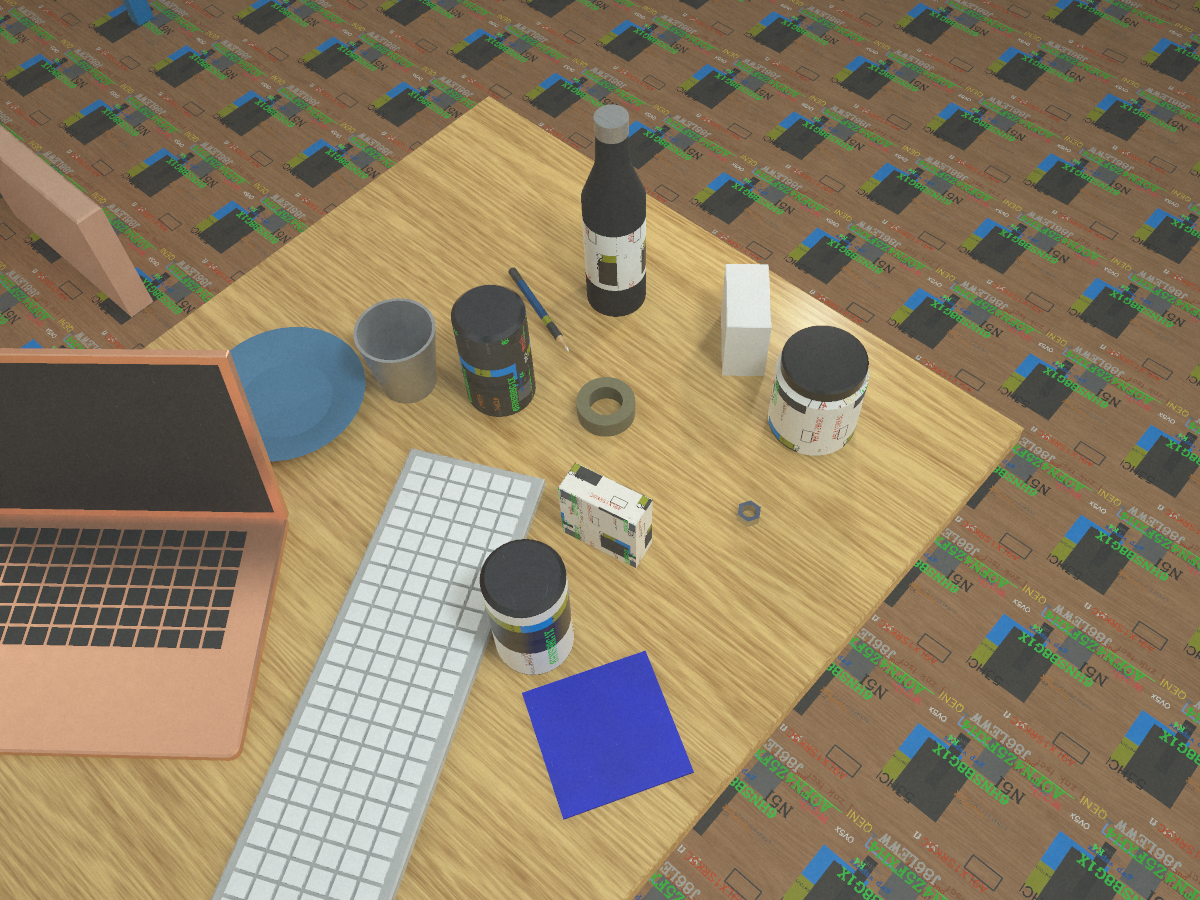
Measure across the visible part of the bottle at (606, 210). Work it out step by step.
Actual span ≈ 5.7 cm
Edge pixels: (582, 210), (645, 210)
Apparent span = 645 − 582 = 63 px
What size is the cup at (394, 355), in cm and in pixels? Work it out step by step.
Actual span ≈ 9.6 cm
Edge pixels: (394, 298), (394, 400)
Apparent span = 400 − 298 = 102 px
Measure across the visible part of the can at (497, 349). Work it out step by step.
Actual span ≈ 6.4 cm
Edge pixels: (459, 355), (530, 345)
Apparent span = √((530 − 459)² + (355 − 345)²) = 72 px
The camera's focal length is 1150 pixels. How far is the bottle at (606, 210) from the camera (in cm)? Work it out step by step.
Distance from the camera = focal length × actual span / apparent span = 1150 × 5.7 / 63 = 104.0 cm
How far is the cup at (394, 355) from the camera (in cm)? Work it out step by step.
Distance from the camera = focal length × actual span / apparent span = 1150 × 9.6 / 102 = 108.2 cm
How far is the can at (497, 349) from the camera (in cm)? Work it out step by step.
Distance from the camera = focal length × actual span / apparent span = 1150 × 6.4 / 72 = 102.2 cm
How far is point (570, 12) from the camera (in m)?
2.67
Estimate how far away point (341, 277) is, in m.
1.20
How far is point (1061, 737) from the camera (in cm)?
171.8
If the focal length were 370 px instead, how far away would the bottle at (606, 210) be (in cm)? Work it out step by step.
Distance from the camera = focal length × actual span / apparent span = 370 × 5.7 / 63 = 33.5 cm
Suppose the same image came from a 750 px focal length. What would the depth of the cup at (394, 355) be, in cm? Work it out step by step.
Distance from the camera = focal length × actual span / apparent span = 750 × 9.6 / 102 = 70.6 cm
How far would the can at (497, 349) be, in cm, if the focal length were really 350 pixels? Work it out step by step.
Distance from the camera = focal length × actual span / apparent span = 350 × 6.4 / 72 = 31.1 cm
